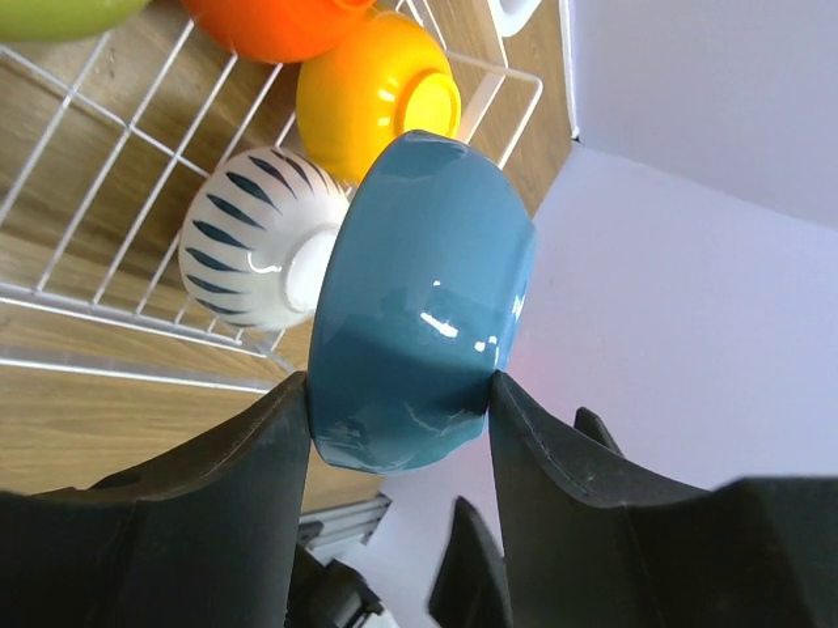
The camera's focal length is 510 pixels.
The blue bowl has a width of 53 mm.
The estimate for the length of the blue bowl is 99 mm.
